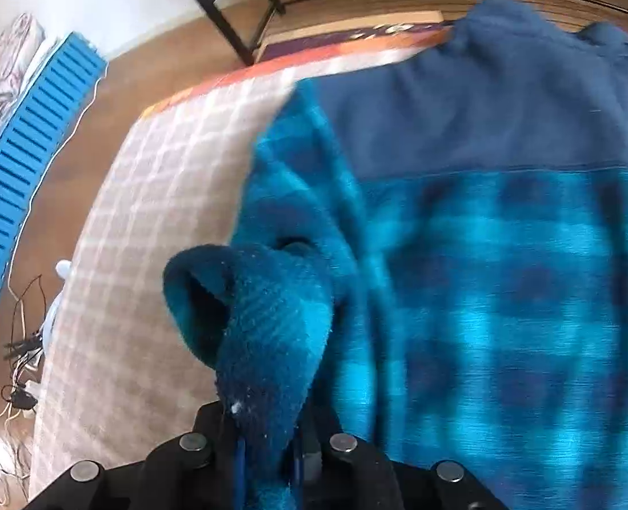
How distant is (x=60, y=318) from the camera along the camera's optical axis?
0.343m

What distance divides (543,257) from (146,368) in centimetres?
29.7

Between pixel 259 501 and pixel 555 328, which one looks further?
pixel 555 328

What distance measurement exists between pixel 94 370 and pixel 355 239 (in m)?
0.285

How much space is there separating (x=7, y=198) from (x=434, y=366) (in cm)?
165.6

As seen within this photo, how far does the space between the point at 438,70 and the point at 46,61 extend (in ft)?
5.963

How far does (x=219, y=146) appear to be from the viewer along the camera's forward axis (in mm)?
321

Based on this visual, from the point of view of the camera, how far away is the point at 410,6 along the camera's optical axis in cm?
72.4

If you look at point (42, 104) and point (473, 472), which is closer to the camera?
point (473, 472)

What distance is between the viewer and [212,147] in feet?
1.068

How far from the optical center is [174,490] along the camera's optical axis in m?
0.054

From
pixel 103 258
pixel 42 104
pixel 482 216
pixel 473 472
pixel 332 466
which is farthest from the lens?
pixel 42 104

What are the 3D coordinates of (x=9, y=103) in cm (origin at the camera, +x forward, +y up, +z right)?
(112.8, 80.8, -145.8)

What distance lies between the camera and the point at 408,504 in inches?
2.44

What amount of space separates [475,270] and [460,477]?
0.407 feet

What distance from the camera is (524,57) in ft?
0.639

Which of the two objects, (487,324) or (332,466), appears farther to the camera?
(487,324)

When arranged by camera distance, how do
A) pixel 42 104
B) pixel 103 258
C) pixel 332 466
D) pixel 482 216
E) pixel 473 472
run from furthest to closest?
pixel 42 104, pixel 103 258, pixel 482 216, pixel 473 472, pixel 332 466

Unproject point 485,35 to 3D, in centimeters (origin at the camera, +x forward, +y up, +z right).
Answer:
(21.0, 16.9, 13.9)

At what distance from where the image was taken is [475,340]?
0.157 meters

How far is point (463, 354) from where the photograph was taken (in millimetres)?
157

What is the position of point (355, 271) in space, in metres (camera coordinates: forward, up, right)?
(0.185, -0.009, 0.022)

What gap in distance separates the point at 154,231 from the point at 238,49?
66.5cm
